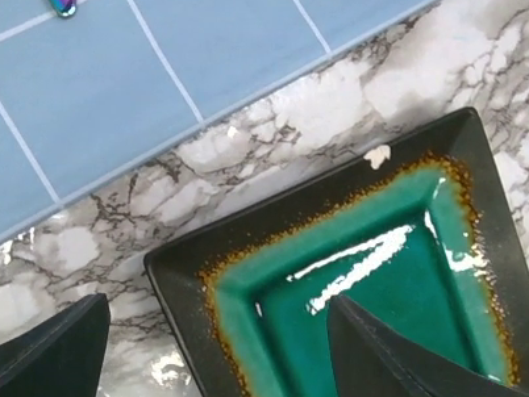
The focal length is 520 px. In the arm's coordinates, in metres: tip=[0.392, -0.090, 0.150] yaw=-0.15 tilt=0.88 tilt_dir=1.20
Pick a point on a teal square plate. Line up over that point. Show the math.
Teal square plate: pixel (407, 232)
Going straight down, the gripper lands at: (169, 277)
Error right in the image ≈ 0.142 m
Error up in the image ≈ 0.023 m
Image right, in the arm's axes = (cos(yaw), sin(yaw)) = (cos(-0.15), sin(-0.15)) = (0.989, -0.149)
Image up, in the arm's axes = (-sin(yaw), cos(yaw)) = (0.149, 0.989)
Move = error right · image right + error up · image up = 0.142 · (0.989, -0.149) + 0.023 · (0.149, 0.989) = (0.144, 0.002) m
Target = tip + move = (0.392, -0.090) + (0.144, 0.002) = (0.536, -0.088) m
Length of the move = √(0.144² + 0.002²) = 0.144 m
Lined up before the move (within 0.02 m)? 0.144 ≥ 0.02, so no
